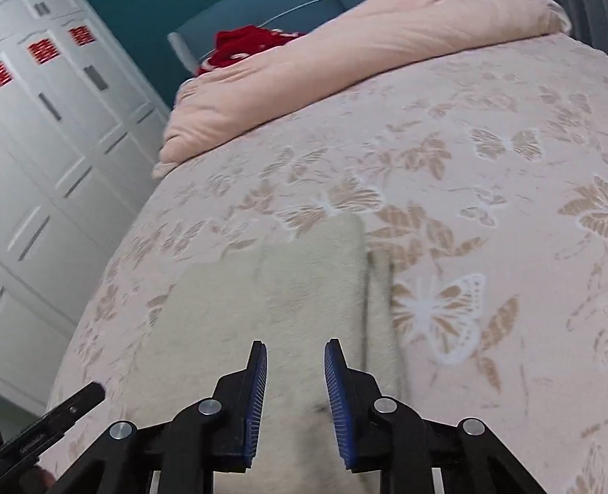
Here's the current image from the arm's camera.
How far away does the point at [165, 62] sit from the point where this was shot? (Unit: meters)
about 1.632 m
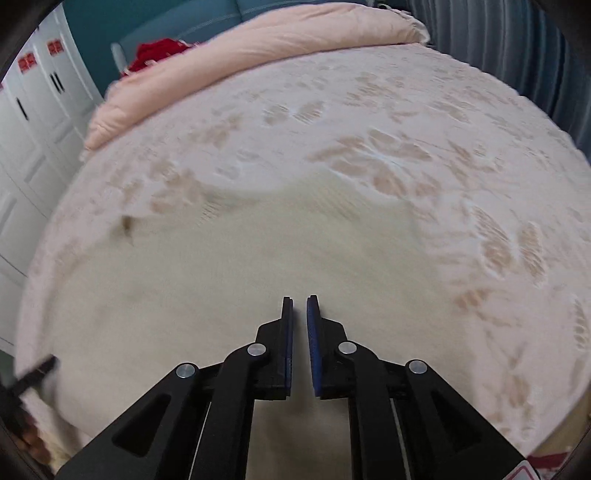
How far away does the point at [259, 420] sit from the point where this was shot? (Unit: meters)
about 0.118 m
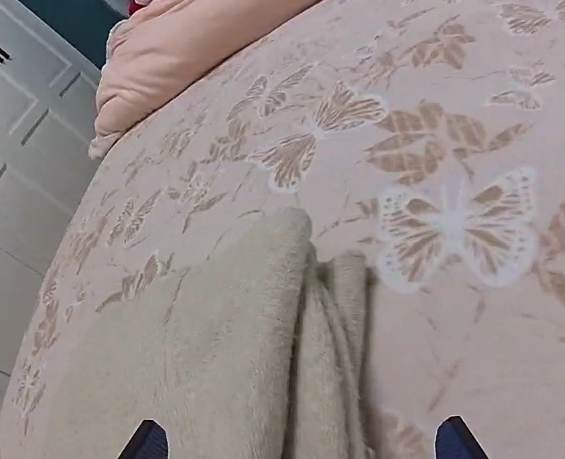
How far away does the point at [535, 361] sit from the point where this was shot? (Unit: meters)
about 0.160 m
